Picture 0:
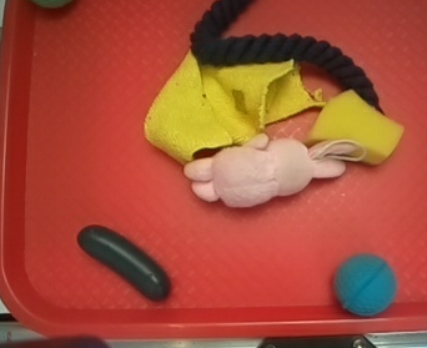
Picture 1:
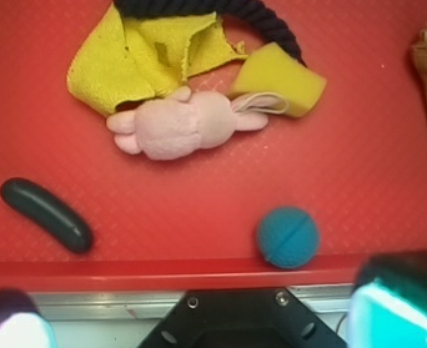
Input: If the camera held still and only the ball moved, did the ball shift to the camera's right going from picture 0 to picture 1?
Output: no
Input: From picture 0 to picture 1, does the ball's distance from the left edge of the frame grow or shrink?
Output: shrink
